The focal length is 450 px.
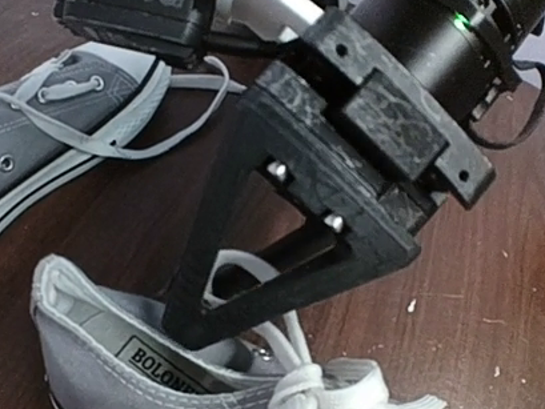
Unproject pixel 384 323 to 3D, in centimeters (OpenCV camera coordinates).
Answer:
(6.0, 6.2, 22.9)

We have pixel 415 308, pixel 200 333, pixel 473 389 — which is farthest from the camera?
pixel 415 308

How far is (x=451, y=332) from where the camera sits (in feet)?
0.763

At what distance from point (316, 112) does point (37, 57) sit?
30.6cm

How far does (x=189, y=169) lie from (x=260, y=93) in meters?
0.161

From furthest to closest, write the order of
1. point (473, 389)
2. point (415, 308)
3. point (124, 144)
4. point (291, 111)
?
point (124, 144)
point (415, 308)
point (473, 389)
point (291, 111)

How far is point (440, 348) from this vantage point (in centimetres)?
22.5

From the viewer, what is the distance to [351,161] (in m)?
0.121

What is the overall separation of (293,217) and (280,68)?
0.496 feet

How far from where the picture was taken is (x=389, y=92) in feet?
0.358

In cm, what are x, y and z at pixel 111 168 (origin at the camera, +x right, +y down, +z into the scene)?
(-9.8, -2.3, 26.2)

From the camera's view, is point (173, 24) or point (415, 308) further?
point (415, 308)

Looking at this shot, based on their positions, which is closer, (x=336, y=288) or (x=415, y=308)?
(x=336, y=288)

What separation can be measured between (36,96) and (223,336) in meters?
0.165

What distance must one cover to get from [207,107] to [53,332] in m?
0.216

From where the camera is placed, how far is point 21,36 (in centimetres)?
34.3

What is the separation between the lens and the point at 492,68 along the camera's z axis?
137 millimetres

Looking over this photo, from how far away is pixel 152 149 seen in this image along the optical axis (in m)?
0.272

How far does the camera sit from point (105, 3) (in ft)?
0.414

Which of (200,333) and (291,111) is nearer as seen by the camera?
(291,111)

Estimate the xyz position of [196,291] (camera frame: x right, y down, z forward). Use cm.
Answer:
(-2.4, 2.7, 13.9)

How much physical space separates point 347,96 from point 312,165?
2.1 cm

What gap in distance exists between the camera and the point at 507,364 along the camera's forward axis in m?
0.225
